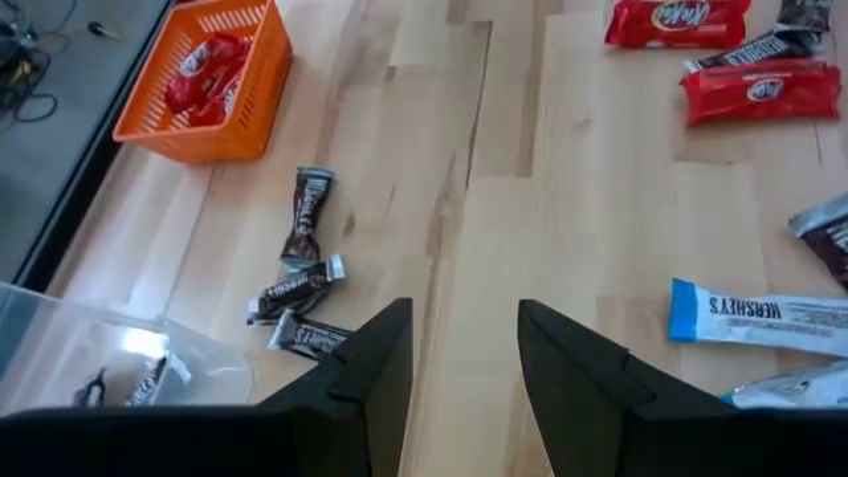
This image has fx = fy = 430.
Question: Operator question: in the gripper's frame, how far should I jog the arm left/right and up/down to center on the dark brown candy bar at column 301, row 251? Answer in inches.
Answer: left: 3.9, down: 2.1

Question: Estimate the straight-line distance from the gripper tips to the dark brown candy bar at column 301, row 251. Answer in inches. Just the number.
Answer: 8.6

